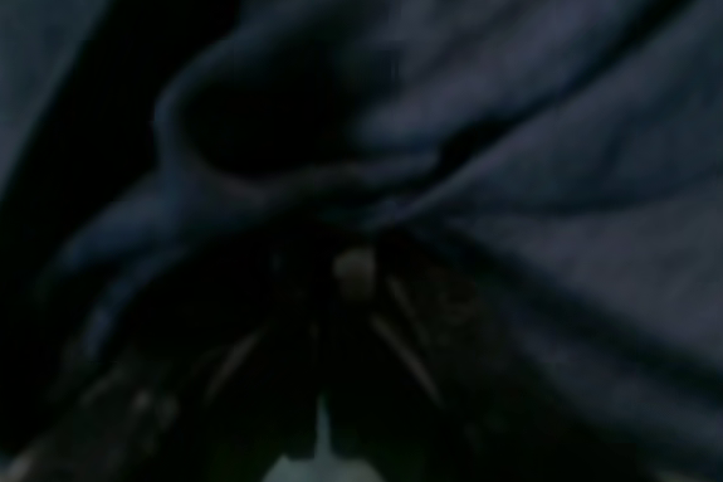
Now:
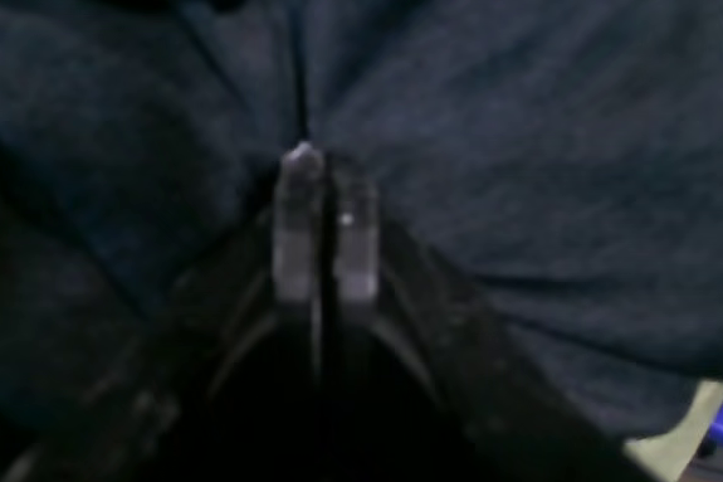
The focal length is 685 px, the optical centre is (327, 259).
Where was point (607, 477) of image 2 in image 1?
on the gripper
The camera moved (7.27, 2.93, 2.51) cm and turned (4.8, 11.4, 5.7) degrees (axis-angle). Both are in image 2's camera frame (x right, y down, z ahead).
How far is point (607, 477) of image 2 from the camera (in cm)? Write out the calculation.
Same point in image 1: it moves with the camera, so can't triangulate
Depth by eye ~ 6.0 cm
